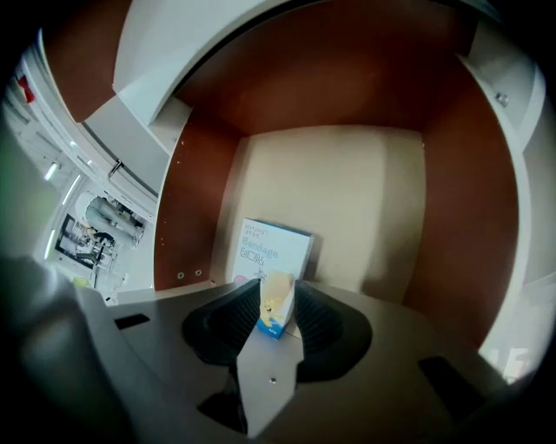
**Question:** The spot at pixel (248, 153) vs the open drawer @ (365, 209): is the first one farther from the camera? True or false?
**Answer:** true

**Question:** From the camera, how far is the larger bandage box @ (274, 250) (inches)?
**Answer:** The larger bandage box @ (274, 250) sits about 5.5 inches away.

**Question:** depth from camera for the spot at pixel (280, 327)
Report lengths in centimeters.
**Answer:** Somewhere near 12.7 centimeters.

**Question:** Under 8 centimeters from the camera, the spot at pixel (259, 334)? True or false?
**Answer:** false

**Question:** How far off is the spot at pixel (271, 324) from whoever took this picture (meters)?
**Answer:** 0.133 meters from the camera.

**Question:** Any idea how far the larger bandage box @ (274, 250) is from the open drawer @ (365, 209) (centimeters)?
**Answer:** Roughly 10.3 centimeters.

